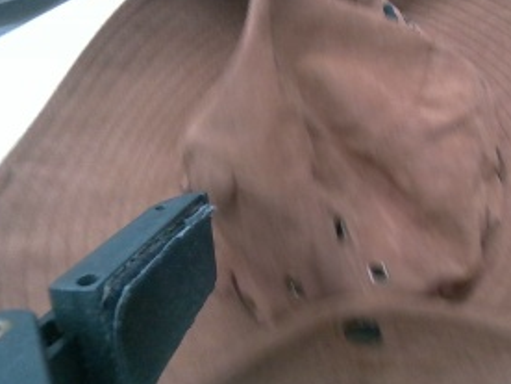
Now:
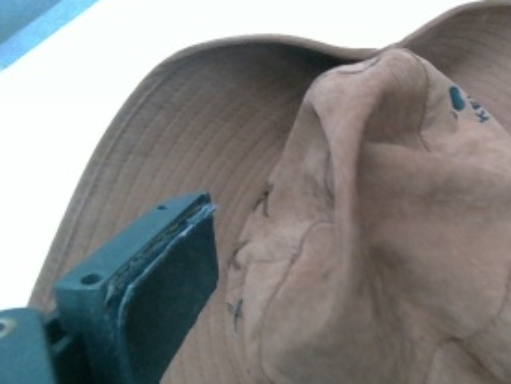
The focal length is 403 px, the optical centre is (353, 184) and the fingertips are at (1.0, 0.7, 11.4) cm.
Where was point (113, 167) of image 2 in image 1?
[92, 75]
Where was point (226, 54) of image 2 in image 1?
out of view
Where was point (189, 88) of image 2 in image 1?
[166, 13]
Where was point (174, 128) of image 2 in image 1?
[151, 49]
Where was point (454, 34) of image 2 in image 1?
out of view
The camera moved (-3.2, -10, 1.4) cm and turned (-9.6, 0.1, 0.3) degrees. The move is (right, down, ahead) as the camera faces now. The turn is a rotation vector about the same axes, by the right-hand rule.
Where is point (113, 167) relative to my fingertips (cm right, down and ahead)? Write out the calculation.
Match in image 1: (92, 75)
Lens distortion: small
Corrected for the turn = (92, 75) rotated by (9.6, -0.1, -0.3) degrees = (74, 0)
Shift in y = 0 - 167 = -167 px
Pixels from centre = 0 - 184 = -184 px
Depth = (focal length * move down - pixels from centre * move ahead) / shift = (403 * (-10) - (-184) * 1.4) / (-167) = (-4030 - (-257.6)) / (-167) = -3772.4 / (-167) = 22.6 cm
Right of the camera: about -13.6 cm
Down from the camera: about -0.9 cm
Offset = (right, down, depth) - fingertips = (-13.6, -0.9, 22.6) - (1.0, 0.7, 11.4) = (-14.6, -1.6, 11.2) cm
Between the fingers? no
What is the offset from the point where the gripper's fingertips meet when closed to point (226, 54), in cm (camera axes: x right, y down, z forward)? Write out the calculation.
Match in image 1: out of view, so can't triangulate
Depth: about 23.2 cm
Right of the camera = (x - centre x) * depth / focal length = (226 - 353) * 23.2 / 403 = -7.3 cm
Down from the camera = (y - centre y) * depth / focal length = (54 - 184) * 23.2 / 403 = -7.5 cm
Offset = (right, down, depth) - fingertips = (-7.3, -7.5, 23.2) - (1.0, 0.7, 11.4) = (-8.3, -8.2, 11.8) cm
Between the fingers? no
